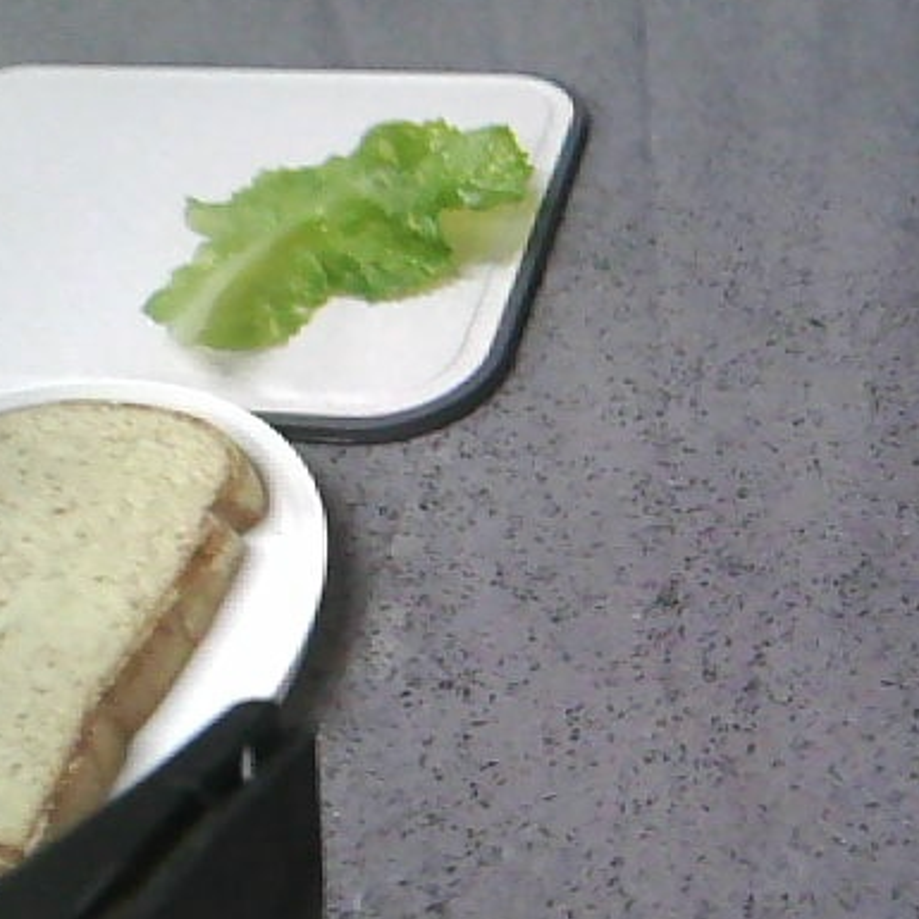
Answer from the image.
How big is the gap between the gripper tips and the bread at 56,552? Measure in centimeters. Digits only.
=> 25.5
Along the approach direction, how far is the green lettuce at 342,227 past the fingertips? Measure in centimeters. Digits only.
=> 33.2
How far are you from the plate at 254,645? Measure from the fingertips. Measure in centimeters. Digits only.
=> 22.0
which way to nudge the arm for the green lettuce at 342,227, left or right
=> left
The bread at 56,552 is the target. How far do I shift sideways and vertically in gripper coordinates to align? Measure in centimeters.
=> 15.8 left and 6.6 down
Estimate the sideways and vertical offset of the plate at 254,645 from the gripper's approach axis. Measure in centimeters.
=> 10.2 left and 8.6 down
